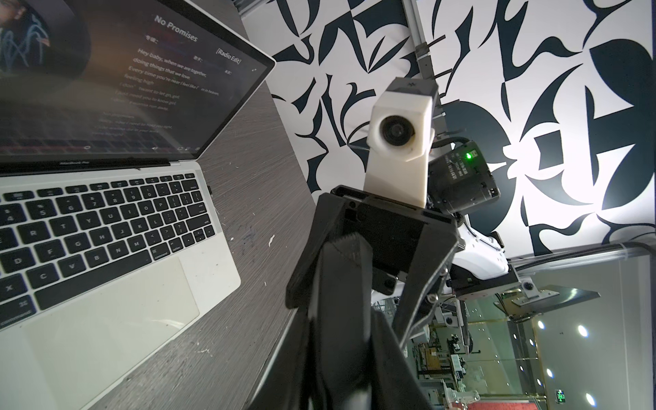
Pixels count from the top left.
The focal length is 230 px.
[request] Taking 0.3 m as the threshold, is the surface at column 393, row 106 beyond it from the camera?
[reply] No.
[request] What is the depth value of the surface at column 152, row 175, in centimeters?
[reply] 32 cm.
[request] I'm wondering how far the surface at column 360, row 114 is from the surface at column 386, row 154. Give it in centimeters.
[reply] Approximately 66 cm.
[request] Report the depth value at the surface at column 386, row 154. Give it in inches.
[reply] The surface at column 386, row 154 sits about 6 in away.
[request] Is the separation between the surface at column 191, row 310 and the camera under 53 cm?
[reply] Yes.
